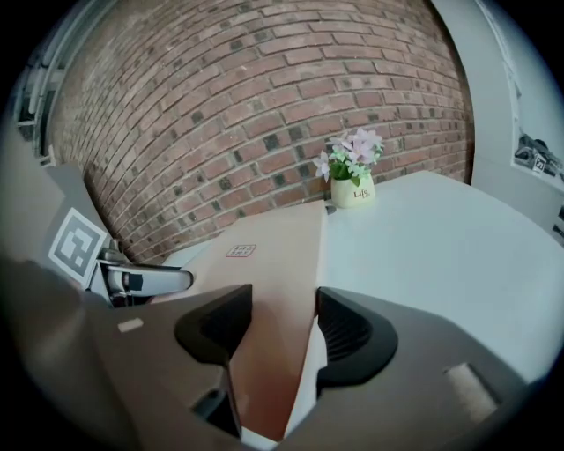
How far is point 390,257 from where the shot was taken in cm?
18.4

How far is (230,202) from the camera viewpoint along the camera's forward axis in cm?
44.3

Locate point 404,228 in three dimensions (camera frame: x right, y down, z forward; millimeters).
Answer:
(245, 9, 215)

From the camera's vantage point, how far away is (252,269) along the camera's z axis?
12.8 centimetres

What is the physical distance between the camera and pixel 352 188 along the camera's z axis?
1.017ft

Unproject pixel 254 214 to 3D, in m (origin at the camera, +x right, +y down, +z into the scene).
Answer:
(-0.108, -0.034, 0.470)

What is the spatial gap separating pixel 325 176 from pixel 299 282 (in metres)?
0.28

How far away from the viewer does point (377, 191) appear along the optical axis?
1.190 ft

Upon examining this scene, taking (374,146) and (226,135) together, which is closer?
(374,146)

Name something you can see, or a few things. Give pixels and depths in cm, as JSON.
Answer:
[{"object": "folder", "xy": [263, 265], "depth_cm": 12.9}]

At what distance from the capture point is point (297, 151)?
1.230 feet

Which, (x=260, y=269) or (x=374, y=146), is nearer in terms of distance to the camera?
(x=260, y=269)

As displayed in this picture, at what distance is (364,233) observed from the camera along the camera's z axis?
0.823 feet

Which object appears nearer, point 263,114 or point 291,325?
point 291,325

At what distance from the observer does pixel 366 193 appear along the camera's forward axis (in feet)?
1.04

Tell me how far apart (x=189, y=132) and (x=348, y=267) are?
0.56 m

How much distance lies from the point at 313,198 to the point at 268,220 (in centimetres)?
27.8

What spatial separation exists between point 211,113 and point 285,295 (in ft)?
1.60
